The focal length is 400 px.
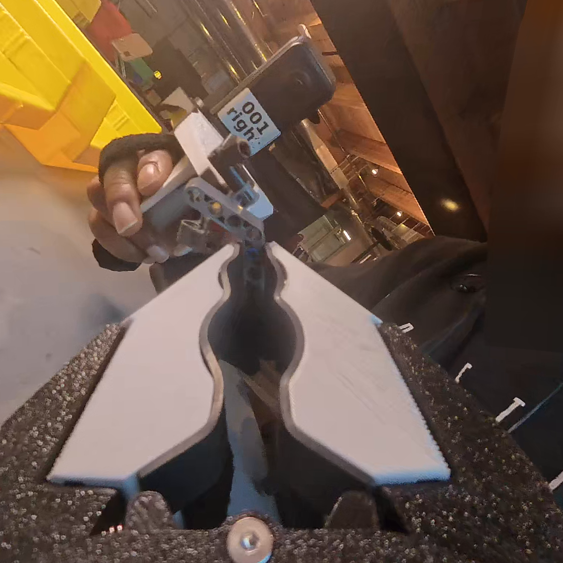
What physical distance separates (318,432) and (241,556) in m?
0.025

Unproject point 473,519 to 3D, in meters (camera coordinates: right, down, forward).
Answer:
(0.028, 0.035, 0.059)

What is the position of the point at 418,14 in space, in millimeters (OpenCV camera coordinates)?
(1174, -2327, 3619)

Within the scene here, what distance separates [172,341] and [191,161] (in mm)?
107

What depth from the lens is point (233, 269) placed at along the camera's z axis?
0.395 feet

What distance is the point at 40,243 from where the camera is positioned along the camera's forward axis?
0.279 m

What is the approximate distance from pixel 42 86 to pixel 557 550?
1.430 ft

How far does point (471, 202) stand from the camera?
469.8 centimetres

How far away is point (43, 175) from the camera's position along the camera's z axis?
369 mm

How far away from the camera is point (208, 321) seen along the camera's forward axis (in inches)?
3.76

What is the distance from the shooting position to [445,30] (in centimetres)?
373.8

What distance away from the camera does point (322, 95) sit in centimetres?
27.8

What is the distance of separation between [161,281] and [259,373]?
158 mm

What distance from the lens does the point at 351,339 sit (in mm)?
93

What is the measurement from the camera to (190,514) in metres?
0.209

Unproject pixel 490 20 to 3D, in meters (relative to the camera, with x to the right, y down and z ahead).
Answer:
(1.711, -2.163, 3.475)
